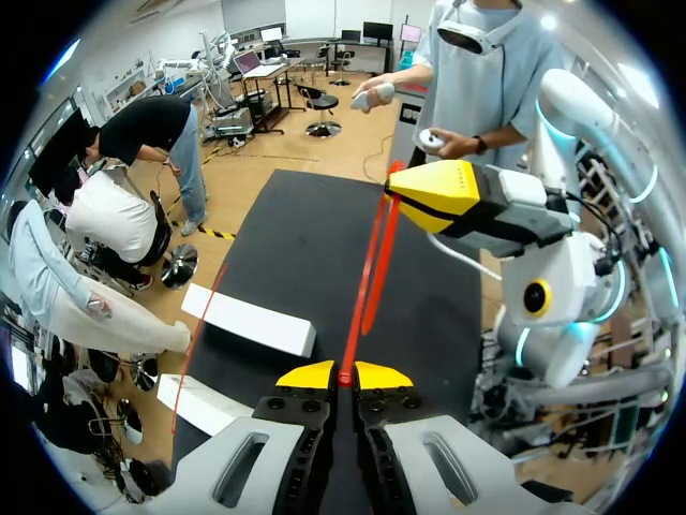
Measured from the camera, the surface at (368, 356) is 459mm away.
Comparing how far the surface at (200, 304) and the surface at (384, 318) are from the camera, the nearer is the surface at (200, 304).
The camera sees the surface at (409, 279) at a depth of 542mm.
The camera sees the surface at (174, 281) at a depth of 1312mm.
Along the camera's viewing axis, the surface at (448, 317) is 501mm out.
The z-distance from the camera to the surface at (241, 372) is 428mm.
